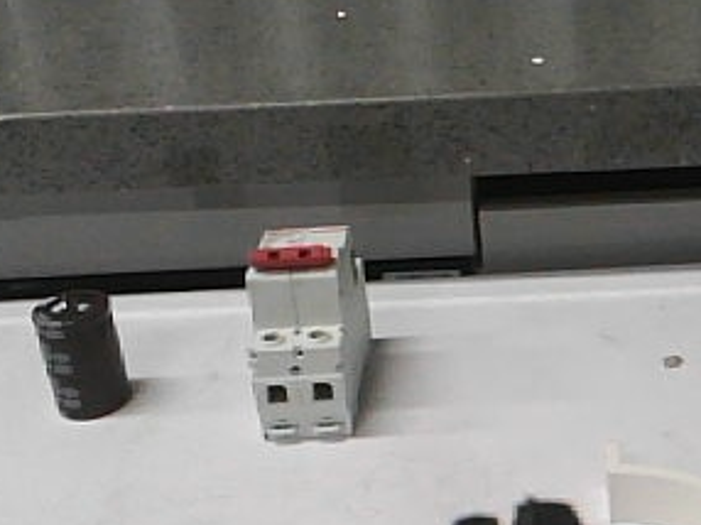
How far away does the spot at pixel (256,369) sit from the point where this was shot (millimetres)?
About 467 millimetres from the camera.

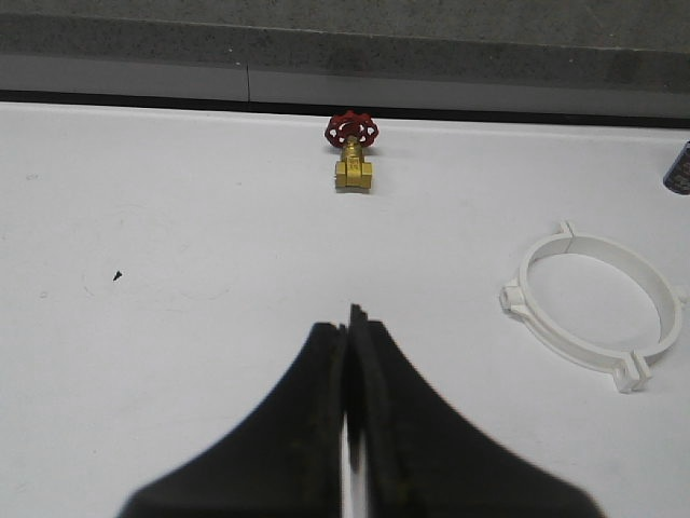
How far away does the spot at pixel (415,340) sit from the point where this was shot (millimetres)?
About 390 millimetres from the camera.

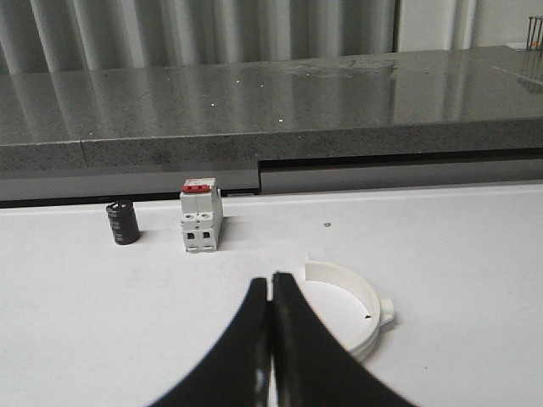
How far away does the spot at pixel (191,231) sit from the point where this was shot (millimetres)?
About 461 millimetres from the camera.

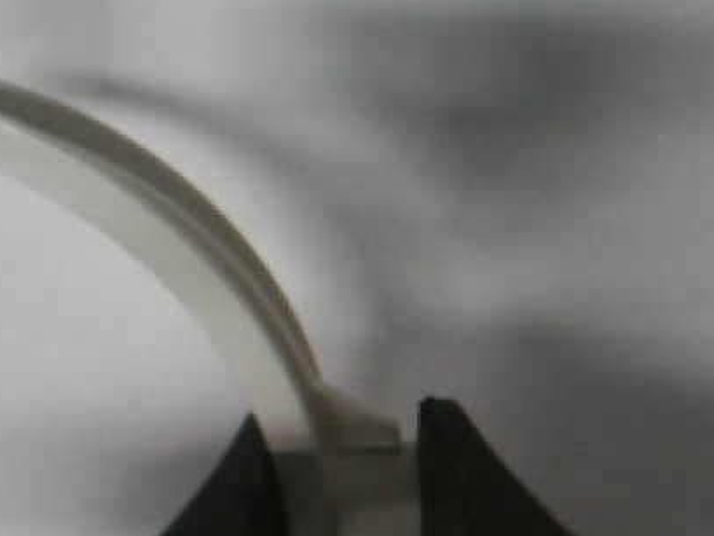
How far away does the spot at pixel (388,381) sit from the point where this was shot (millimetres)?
About 159 millimetres from the camera.

